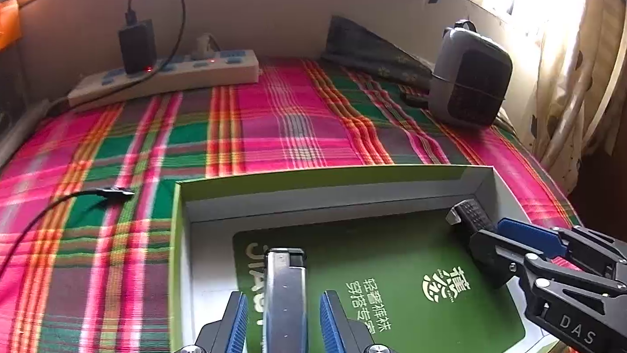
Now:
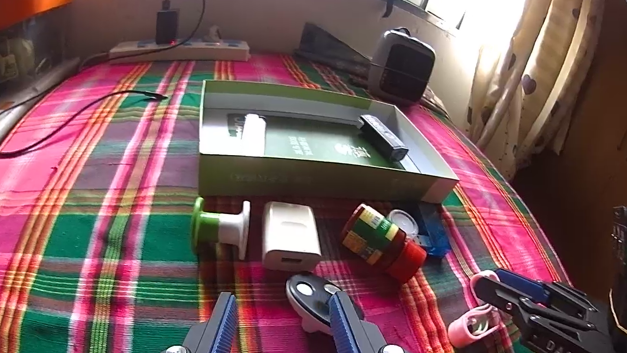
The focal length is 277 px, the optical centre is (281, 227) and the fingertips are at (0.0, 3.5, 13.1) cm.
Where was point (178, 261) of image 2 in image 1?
out of view
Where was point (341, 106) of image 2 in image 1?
[421, 184]
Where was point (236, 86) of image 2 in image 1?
[240, 182]
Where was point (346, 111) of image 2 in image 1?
[428, 188]
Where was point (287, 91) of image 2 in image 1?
[335, 177]
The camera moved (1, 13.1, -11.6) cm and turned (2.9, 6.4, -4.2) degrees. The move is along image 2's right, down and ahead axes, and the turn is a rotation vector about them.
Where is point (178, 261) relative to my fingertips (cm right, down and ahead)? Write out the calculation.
Match in image 1: out of view, so can't triangulate
Depth by eye ~ 15.7 cm
Right of the camera ~ -6.2 cm
Down from the camera ~ 2.0 cm
From the fingertips = (right, down, depth) - fingertips = (-6.2, 2.0, 15.7) - (0.0, 3.5, 13.1) = (-6.2, -1.5, 2.6) cm
Between the fingers? no
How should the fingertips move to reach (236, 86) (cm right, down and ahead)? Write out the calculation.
Match in image 1: (240, 182)
Lens distortion: too large to triangulate
Depth by eye ~ 26.7 cm
Right of the camera ~ -4.8 cm
Down from the camera ~ -15.2 cm
From the fingertips = (right, down, depth) - fingertips = (-4.8, -15.2, 26.7) - (0.0, 3.5, 13.1) = (-4.8, -18.7, 13.6) cm
Between the fingers? no
